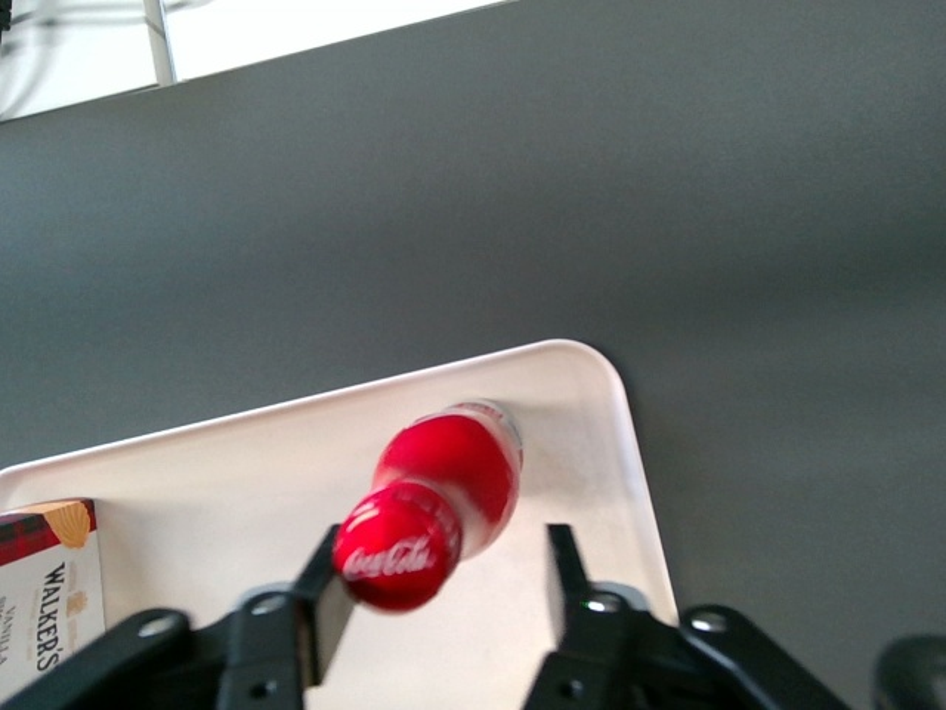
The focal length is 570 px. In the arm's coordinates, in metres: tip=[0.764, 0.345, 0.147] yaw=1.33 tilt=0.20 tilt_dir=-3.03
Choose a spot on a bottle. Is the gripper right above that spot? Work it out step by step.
Bottle: at (444, 497)
Where the gripper would land: (444, 551)
Gap right in the image ≈ 0.003 m
Gap up in the image ≈ 0.018 m
Image right, in the arm's axes = (cos(yaw), sin(yaw)) = (cos(1.33), sin(1.33)) = (0.238, 0.971)
Image up, in the arm's axes = (-sin(yaw), cos(yaw)) = (-0.971, 0.238)
Move = gap right × image right + gap up × image up = 0.003 × (0.238, 0.971) + 0.018 × (-0.971, 0.238) = (-0.017, 0.007) m
Target = tip + move = (0.764, 0.345) + (-0.017, 0.007) = (0.747, 0.352) m
Distance to move = √((-0.017)² + 0.007²) = 0.018 m
Lined up (within 0.02 m)? 0.018 < 0.02, so yes
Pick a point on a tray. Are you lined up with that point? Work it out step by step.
Tray: at (223, 488)
Where the gripper would land: (444, 551)
Gap right in the image ≈ -0.146 m
Gap up in the image ≈ -0.009 m (measured parallel to the ground, though from here the point appears above the landing spot)
Image right, in the arm's axes = (cos(yaw), sin(yaw)) = (cos(1.33), sin(1.33)) = (0.238, 0.971)
Image up, in the arm's axes = (-sin(yaw), cos(yaw)) = (-0.971, 0.238)
Move = gap right × image right + gap up × image up = -0.146 × (0.238, 0.971) + (-0.009) × (-0.971, 0.238) = (-0.026, -0.144) m
Target = tip + move = (0.764, 0.345) + (-0.026, -0.144) = (0.738, 0.201) m
Distance to move = √((-0.026)² + (-0.144)²) = 0.146 m
Lined up (within 0.02 m)? 0.146 ≥ 0.02, so no
